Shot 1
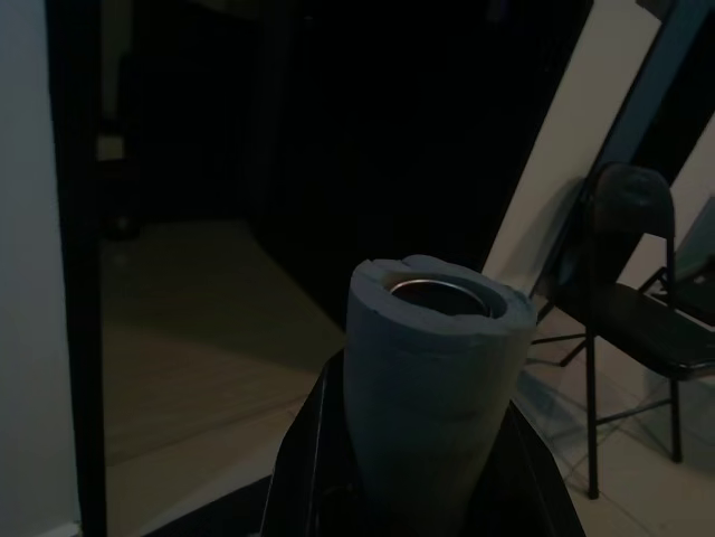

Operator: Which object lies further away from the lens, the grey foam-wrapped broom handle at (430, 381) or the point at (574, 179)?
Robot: point at (574, 179)
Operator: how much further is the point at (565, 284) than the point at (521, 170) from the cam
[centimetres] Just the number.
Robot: 19.6
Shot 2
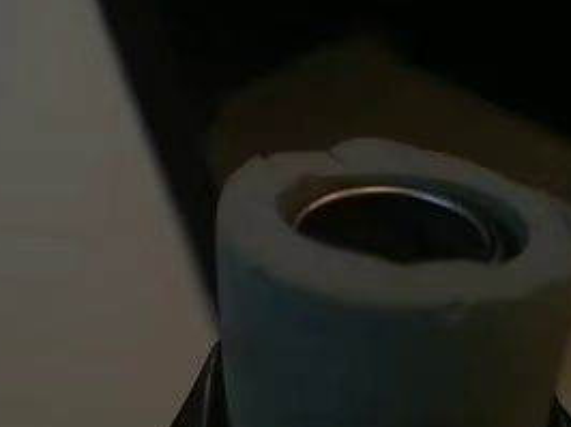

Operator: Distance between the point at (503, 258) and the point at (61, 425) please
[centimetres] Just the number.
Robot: 52.0
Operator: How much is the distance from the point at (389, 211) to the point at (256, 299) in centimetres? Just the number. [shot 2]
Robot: 1.8
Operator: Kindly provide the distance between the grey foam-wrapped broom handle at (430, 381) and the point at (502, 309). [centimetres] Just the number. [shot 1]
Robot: 1.7
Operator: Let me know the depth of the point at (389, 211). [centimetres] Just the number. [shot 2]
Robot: 7.6
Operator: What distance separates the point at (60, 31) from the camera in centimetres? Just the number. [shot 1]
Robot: 34.5
